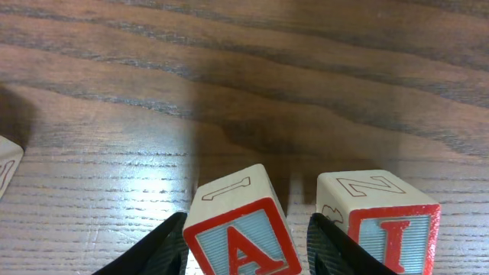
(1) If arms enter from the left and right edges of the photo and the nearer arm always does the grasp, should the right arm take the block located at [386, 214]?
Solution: yes
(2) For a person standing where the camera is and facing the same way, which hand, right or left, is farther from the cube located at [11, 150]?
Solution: right
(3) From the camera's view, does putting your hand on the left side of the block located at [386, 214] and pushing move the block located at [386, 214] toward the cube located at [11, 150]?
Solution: no
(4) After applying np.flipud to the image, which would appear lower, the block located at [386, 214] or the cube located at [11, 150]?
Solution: the cube
